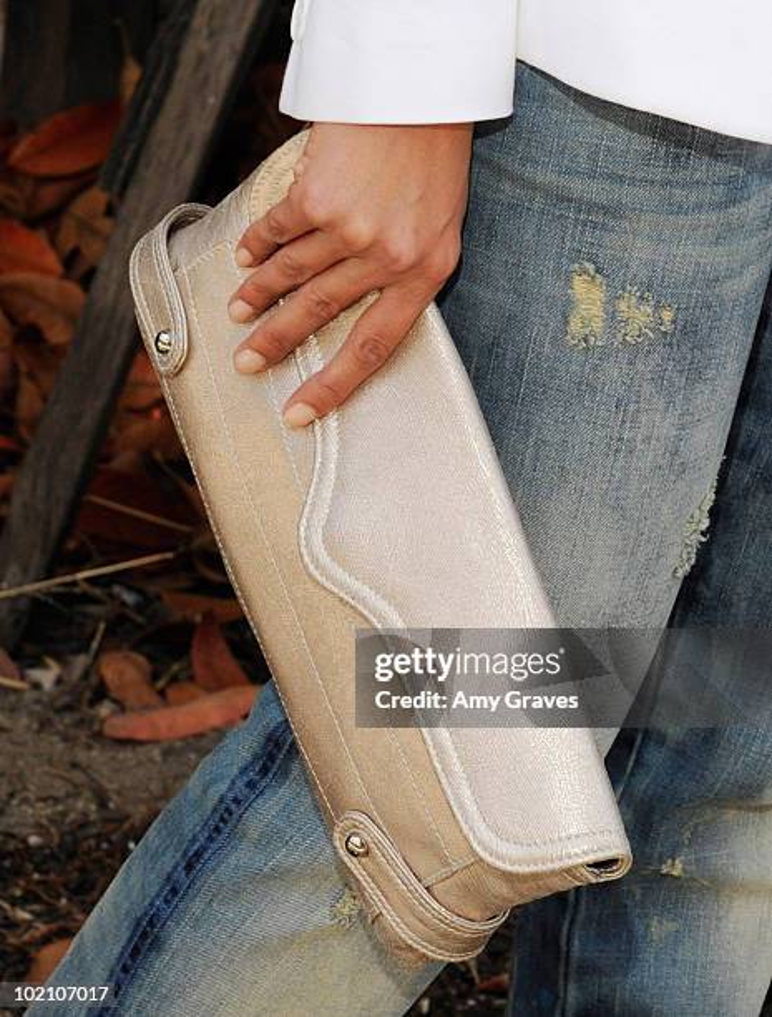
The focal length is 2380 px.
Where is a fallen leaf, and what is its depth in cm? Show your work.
Position in the image: (183, 717)
Edge pixels: (103, 733), (254, 698)
Size in the image = √((254 − 103)² + (733 − 698)²) = 155 px
Actual size ≈ 11.3 cm
Depth = focal length × actual size ÷ size in the image = 2380 × 11.3 ÷ 155 = 173.5 cm
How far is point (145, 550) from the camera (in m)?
1.92
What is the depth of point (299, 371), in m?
1.02
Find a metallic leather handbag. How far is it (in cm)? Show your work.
Position in the image: (377, 565)
Edge pixels: (205, 206), (510, 904)
Size in the image = √((510 − 205)² + (904 − 206)²) = 762 px
Actual size ≈ 32.0 cm
Depth = focal length × actual size ÷ size in the image = 2380 × 32.0 ÷ 762 = 99.9 cm
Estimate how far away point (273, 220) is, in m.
0.99
